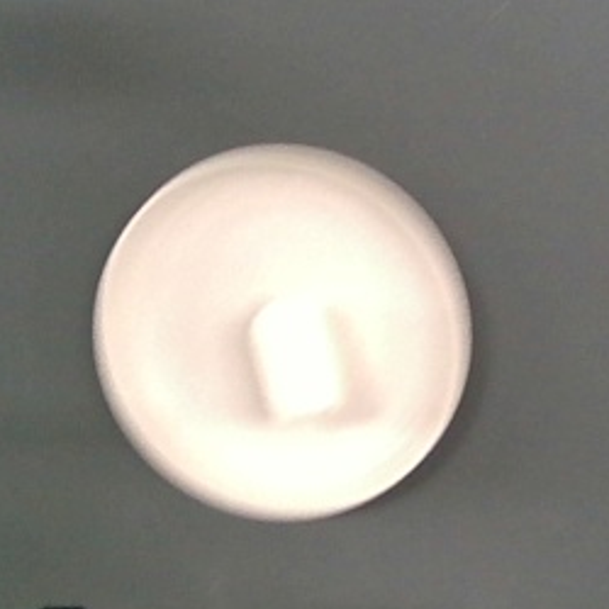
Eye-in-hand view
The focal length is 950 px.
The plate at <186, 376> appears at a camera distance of 519 millimeters.
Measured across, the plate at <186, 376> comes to 197 millimeters.
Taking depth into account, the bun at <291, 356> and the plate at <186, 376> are 76 millimeters apart.
